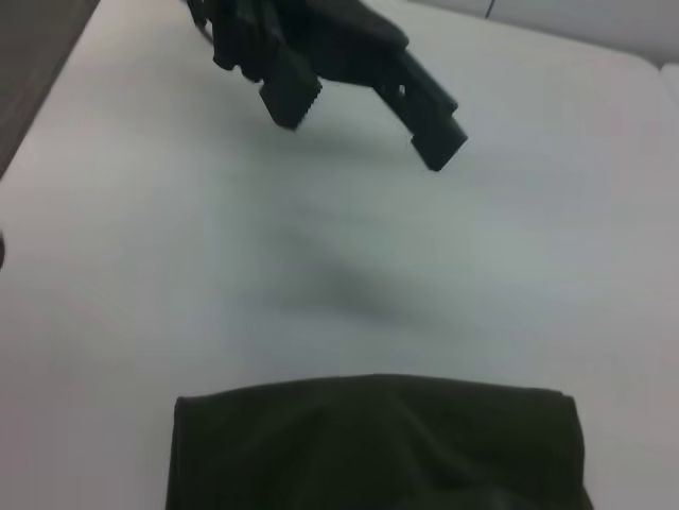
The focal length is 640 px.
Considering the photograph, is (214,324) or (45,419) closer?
(45,419)

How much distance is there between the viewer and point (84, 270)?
0.399m

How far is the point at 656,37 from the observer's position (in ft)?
2.511

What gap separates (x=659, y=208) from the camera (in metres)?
0.575

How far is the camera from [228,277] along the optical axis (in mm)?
413

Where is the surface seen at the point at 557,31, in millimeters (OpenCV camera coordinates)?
(249, -264, 761)

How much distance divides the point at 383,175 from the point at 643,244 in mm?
222

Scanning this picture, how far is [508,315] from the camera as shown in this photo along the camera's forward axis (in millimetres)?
448

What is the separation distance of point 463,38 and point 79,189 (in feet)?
1.501

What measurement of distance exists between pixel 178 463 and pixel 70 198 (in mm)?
213

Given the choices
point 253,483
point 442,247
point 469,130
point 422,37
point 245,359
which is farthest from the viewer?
point 422,37

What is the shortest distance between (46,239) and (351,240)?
0.201 metres

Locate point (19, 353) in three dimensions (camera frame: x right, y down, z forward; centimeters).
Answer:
(-17.7, 5.2, 35.2)

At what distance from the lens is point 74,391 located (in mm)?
343

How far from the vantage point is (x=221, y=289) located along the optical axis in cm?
40.6

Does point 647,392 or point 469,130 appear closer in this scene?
point 647,392

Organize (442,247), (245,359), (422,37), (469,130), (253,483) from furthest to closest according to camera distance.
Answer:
1. (422,37)
2. (469,130)
3. (442,247)
4. (245,359)
5. (253,483)

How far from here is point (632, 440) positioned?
1.313ft

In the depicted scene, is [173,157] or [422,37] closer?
[173,157]

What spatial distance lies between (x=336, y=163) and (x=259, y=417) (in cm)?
25.4

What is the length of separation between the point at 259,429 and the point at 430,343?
13.9cm

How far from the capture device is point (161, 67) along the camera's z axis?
1.833 feet

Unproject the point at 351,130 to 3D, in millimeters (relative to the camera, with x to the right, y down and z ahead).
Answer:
(5, -110, 557)
